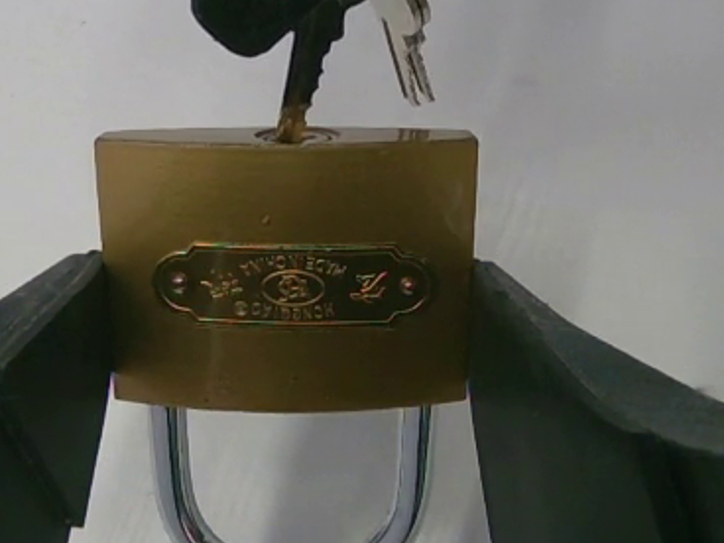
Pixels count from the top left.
* **width across the brass lock:** 0.06 metres
* **the silver key at [400, 2] z-depth:** 0.14 metres
